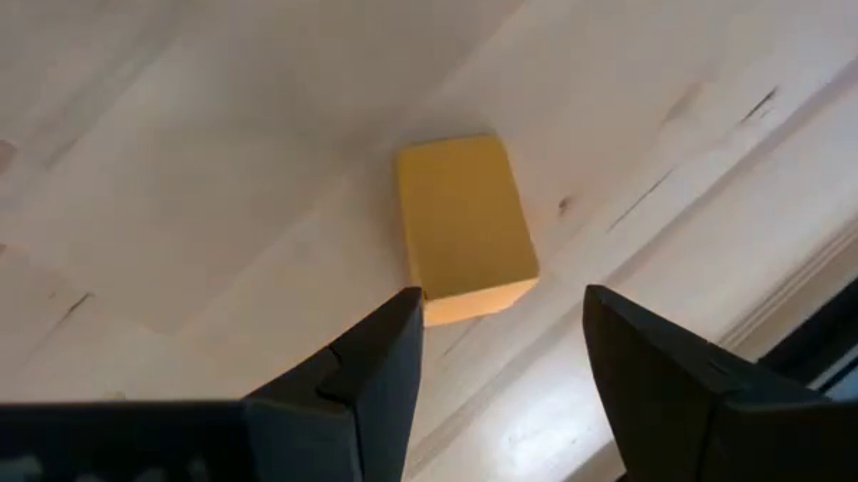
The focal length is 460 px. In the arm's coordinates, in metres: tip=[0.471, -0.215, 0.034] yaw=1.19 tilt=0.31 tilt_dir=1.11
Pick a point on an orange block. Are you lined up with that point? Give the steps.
Orange block: pixel (463, 226)
Spot straight below the gripper: (499, 292)
Gap right in the picture ≈ -0.006 m
Gap up in the picture ≈ 0.014 m
Picture right, in the arm's axes = (cos(yaw), sin(yaw)) = (cos(1.19), sin(1.19)) = (0.372, 0.928)
Picture up, in the arm's axes = (-sin(yaw), cos(yaw)) = (-0.928, 0.372)
Move = gap right * picture right + gap up * picture up = -0.006 * (0.372, 0.928) + 0.014 * (-0.928, 0.372) = (-0.015, 0.000) m
Target = tip + move = (0.471, -0.215) + (-0.015, 0.000) = (0.456, -0.215) m
Distance to move = sqrt((-0.015)^2 + 0.000^2) = 0.015 m
Lined up (within 0.02 m)? 0.015 < 0.02, so yes
